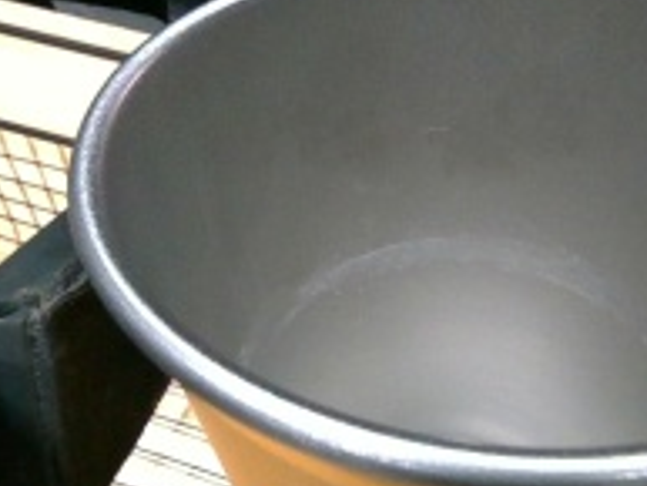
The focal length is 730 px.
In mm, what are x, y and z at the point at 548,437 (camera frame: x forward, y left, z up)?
(123, -38, -33)

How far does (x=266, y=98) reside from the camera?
0.310ft

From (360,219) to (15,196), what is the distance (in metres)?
0.28

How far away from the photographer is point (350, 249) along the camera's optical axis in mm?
120

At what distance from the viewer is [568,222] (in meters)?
0.11

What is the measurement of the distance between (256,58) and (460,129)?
0.04 m

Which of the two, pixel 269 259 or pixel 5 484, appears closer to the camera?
pixel 5 484

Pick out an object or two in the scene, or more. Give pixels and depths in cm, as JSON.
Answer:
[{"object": "steel cup", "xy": [511, 239], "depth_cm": 12.2}]

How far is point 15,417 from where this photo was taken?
0.233 feet

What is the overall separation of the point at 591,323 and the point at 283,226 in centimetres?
5.3

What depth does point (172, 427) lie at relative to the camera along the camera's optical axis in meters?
0.27

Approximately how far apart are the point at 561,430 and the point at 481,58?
0.209ft

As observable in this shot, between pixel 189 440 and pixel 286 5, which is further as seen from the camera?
pixel 189 440

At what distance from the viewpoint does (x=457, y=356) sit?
12.9 centimetres

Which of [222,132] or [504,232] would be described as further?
[504,232]

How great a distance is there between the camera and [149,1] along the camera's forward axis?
58.54 inches

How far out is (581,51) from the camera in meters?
0.10

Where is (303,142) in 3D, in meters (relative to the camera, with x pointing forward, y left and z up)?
(0.101, 0.003, 0.014)
